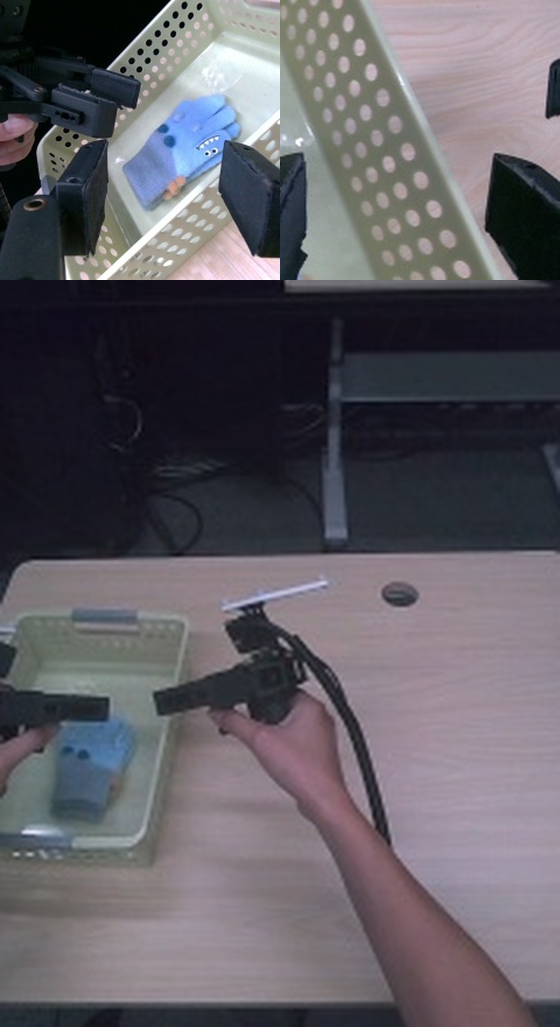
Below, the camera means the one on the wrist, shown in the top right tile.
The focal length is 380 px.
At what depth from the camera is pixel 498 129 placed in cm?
36.8

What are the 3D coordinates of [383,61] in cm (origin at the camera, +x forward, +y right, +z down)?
(18.8, -1.9, -3.9)

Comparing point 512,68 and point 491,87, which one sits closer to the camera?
point 491,87

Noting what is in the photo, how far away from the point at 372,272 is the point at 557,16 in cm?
49.0

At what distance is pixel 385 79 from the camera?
19.0 centimetres

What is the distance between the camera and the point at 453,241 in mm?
177

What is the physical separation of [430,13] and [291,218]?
334 millimetres

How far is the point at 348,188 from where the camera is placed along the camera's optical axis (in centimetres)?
22.1

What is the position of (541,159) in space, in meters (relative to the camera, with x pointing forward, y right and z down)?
(0.392, 0.118, 0.019)

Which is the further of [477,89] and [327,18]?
[477,89]

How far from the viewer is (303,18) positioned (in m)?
0.223

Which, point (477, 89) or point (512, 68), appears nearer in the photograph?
point (477, 89)

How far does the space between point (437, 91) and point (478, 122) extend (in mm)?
50

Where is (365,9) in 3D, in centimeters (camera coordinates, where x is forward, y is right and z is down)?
(19.1, -2.8, -6.6)

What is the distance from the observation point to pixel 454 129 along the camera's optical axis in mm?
328

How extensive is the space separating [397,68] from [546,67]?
1.132 ft

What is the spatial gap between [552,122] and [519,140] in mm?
74

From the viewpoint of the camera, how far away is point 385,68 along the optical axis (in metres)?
0.189

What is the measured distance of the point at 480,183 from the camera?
0.320 meters

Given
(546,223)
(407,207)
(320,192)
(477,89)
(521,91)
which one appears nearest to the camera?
(546,223)

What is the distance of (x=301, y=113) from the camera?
0.237m

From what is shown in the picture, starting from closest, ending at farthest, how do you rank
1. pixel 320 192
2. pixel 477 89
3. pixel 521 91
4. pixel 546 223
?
pixel 546 223
pixel 320 192
pixel 477 89
pixel 521 91

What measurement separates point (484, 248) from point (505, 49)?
314mm
